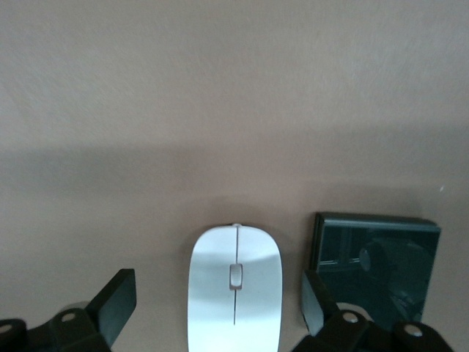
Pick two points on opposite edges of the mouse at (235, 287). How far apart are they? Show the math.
Real span ≈ 5.5 cm
Opposite edges: (188, 287), (281, 287)
Span in pixels = 281 - 188 = 93 px
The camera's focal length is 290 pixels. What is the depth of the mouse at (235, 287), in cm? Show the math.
Distance from the camera = focal length * real span / span in pixels = 290 * 5.5 / 93 = 17.2 cm
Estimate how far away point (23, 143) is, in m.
0.173
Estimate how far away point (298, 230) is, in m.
0.183
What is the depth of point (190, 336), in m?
0.172
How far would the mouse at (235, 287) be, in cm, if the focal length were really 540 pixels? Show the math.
Distance from the camera = focal length * real span / span in pixels = 540 * 5.5 / 93 = 31.9 cm
